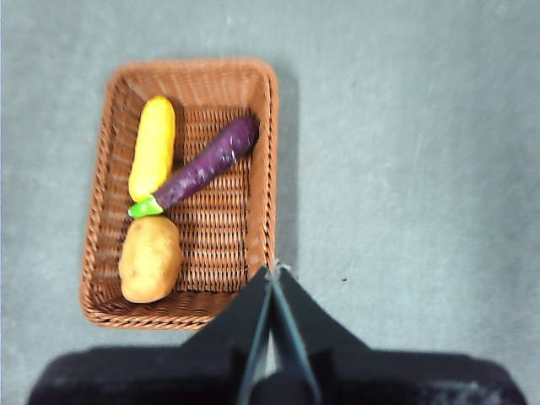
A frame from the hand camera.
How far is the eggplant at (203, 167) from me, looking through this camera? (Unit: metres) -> Approx. 0.406 m
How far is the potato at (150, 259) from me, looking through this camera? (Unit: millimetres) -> Approx. 376 mm
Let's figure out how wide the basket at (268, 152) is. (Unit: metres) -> Approx. 0.194 m
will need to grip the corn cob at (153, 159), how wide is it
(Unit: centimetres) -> Approx. 4.3 cm
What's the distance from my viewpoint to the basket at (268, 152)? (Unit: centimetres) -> Approx. 40.0 cm
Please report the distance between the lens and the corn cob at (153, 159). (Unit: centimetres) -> Approx. 41.8 cm
